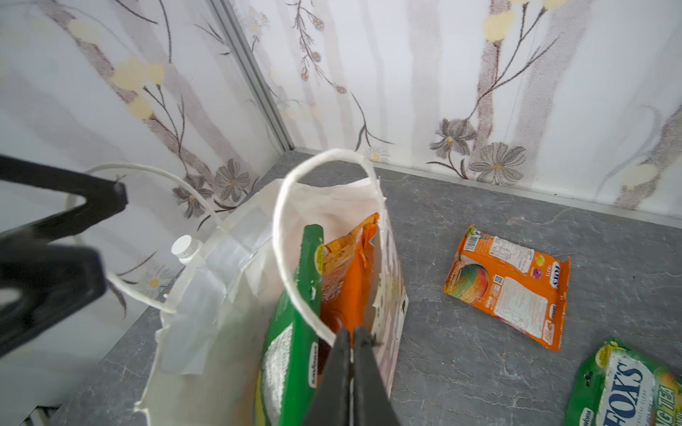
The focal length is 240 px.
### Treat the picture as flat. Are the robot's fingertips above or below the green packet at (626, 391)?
above

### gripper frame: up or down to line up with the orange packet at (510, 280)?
down

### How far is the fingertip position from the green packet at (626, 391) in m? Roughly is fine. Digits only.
0.39

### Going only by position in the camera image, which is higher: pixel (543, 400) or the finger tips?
the finger tips

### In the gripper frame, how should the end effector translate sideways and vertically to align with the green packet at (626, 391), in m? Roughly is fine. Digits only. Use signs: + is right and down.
(0.31, 0.21)

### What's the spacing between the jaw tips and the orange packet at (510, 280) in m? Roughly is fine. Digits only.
0.37

